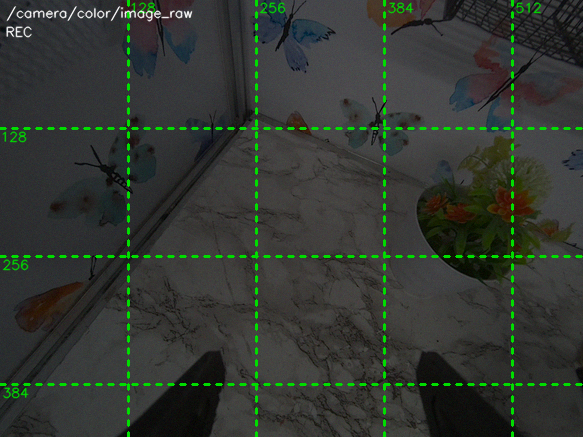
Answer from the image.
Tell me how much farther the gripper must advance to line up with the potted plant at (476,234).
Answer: That'd be 15.5 centimetres.
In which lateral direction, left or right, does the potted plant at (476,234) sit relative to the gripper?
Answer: Right, that's it.
